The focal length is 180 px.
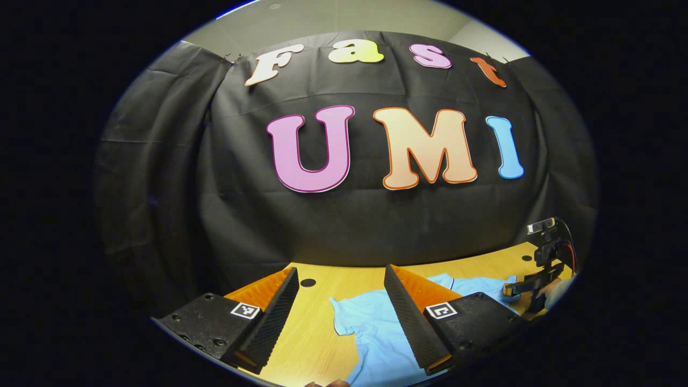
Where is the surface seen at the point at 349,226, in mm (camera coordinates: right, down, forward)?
(18, 106, 530)

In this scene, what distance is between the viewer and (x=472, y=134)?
0.435 meters

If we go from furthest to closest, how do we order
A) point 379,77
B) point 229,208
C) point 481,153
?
point 229,208
point 379,77
point 481,153

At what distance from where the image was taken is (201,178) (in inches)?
22.86

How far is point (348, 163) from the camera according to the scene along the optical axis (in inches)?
19.69

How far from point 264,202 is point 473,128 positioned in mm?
802

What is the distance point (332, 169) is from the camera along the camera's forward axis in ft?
1.664

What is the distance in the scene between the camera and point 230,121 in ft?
1.860

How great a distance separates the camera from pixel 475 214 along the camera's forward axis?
17.96 inches

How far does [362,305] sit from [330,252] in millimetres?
242

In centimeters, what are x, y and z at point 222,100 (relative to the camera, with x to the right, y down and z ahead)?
(-62.2, -55.4, 57.8)

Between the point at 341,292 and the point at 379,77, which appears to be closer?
the point at 341,292

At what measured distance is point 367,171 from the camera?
19.67 inches

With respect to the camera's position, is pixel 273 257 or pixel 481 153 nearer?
pixel 481 153

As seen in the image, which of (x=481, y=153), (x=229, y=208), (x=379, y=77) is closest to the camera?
(x=481, y=153)

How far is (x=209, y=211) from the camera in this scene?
1.903ft

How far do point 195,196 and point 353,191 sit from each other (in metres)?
0.729

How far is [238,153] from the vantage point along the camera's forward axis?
55.8cm

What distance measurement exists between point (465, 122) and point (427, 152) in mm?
222

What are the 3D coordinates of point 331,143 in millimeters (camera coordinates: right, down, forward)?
(-38, -182, 498)

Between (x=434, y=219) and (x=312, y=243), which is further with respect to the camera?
(x=312, y=243)

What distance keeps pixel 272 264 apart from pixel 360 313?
42.1 cm

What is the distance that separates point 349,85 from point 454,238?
0.719 metres
